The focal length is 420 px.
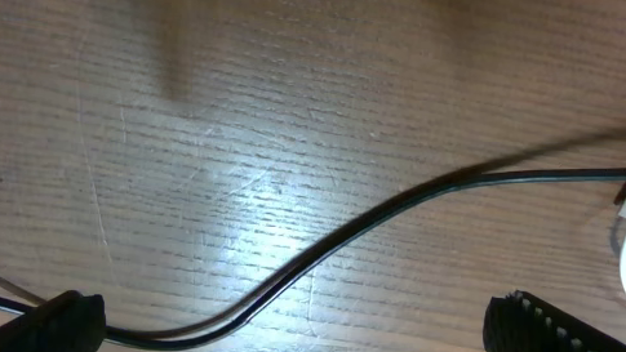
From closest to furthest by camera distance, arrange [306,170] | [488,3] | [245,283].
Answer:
[488,3], [306,170], [245,283]

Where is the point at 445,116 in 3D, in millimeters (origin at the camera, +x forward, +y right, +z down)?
(153, 48, -22)

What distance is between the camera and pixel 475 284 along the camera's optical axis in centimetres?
19.2

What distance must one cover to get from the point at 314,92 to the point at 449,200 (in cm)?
7.1

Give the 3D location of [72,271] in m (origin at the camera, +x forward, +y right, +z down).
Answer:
(0.172, -0.100, 0.040)

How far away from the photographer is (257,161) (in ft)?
0.510

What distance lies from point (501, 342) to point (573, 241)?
112 millimetres

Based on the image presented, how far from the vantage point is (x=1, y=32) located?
0.419 ft

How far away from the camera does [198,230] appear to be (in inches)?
6.58

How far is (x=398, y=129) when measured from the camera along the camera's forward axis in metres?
0.154

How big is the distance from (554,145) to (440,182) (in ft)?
0.147

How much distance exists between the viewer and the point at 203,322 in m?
0.190

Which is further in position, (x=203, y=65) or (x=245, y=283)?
(x=245, y=283)

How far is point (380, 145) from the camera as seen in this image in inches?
6.15

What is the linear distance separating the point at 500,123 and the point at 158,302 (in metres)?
0.158

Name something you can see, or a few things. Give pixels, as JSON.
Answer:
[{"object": "trailing black cable", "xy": [373, 214]}]

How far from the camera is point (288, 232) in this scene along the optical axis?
171 millimetres

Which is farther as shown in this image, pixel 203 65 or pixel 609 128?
pixel 609 128
